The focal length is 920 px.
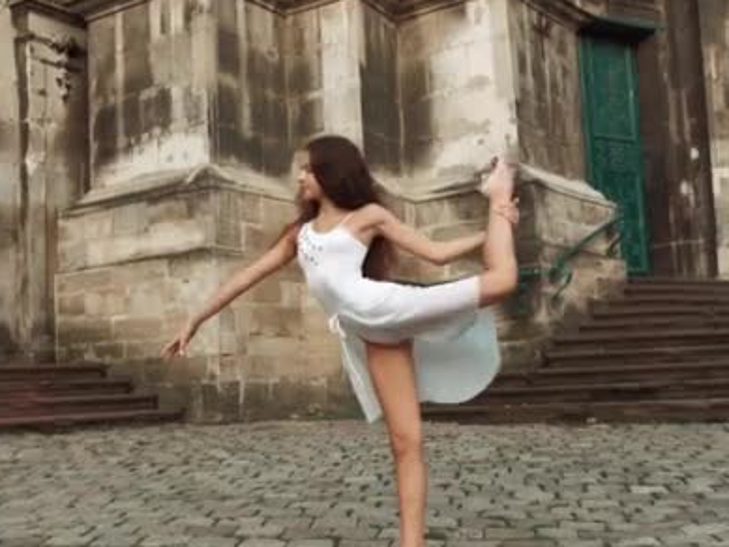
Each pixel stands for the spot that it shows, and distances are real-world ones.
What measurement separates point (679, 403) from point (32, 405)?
19.3 ft

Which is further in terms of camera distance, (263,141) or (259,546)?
(263,141)

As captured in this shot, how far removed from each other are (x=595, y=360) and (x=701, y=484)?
492 cm

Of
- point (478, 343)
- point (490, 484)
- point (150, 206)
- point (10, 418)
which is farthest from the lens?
point (150, 206)

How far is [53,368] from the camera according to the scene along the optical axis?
31.2 ft

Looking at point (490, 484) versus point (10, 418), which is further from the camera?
point (10, 418)

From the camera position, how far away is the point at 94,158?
421 inches

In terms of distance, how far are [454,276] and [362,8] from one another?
131 inches

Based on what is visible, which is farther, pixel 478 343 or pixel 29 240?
pixel 29 240

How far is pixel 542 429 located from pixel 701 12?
10477mm

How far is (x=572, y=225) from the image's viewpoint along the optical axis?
36.1 feet

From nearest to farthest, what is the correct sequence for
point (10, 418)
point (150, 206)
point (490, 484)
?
point (490, 484)
point (10, 418)
point (150, 206)

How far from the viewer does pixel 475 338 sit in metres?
3.28

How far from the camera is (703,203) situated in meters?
15.0

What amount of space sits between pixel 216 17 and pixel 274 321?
3349mm

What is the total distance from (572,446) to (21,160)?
7458 millimetres

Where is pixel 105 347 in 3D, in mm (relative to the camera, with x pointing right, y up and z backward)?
(-2795, -801, -9905)

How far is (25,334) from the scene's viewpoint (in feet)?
34.8

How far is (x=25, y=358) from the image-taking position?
34.6 feet

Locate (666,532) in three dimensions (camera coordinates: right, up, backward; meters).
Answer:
(1.22, -1.05, -3.70)

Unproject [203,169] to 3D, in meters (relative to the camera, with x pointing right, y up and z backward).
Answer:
(-1.67, 1.07, -9.49)

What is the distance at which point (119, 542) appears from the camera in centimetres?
373

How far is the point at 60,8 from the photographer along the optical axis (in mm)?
10997
